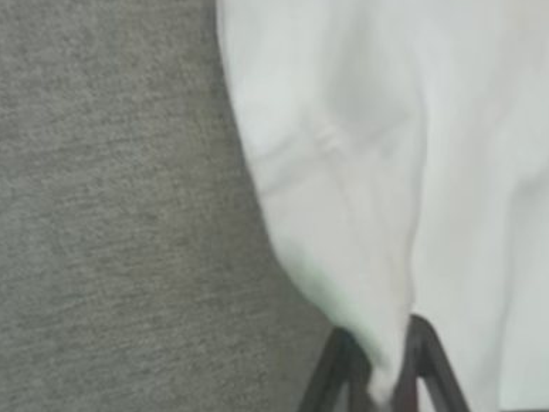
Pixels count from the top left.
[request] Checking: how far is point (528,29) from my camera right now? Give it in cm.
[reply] Roughly 15.5 cm
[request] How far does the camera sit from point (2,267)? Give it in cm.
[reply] Roughly 13.9 cm
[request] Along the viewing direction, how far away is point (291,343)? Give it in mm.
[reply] Roughly 147 mm
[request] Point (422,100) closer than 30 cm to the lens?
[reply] Yes
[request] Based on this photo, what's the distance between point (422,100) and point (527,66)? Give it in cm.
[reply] Roughly 3.0 cm
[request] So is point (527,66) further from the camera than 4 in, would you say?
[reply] Yes
